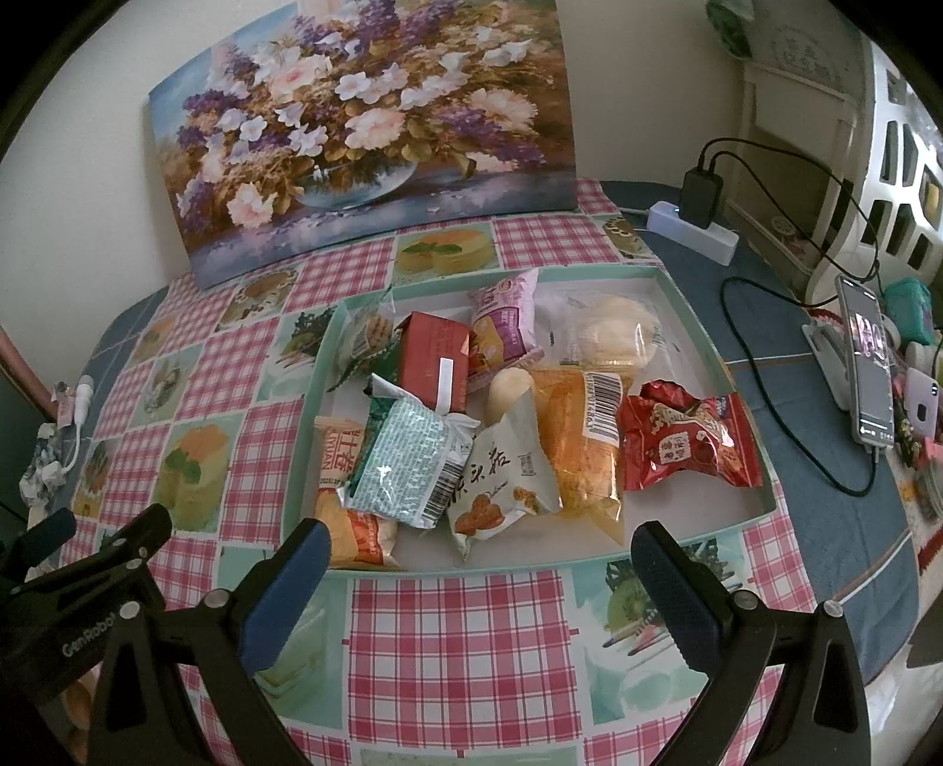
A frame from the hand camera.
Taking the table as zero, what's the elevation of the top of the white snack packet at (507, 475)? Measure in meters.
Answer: 0.058
